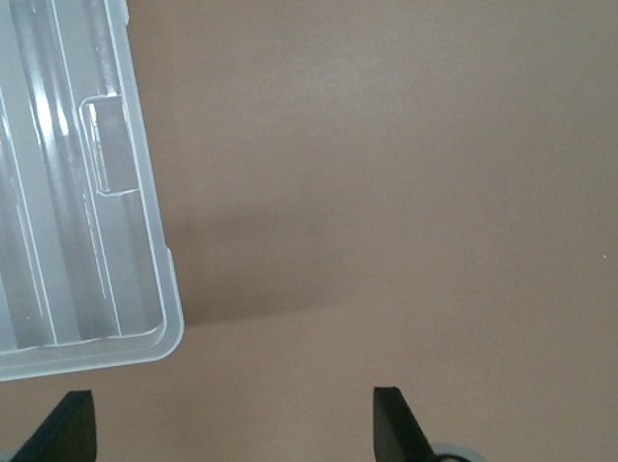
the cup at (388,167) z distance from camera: No cup in this image
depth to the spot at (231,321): 64.6 centimeters
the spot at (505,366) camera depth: 68.1 centimeters
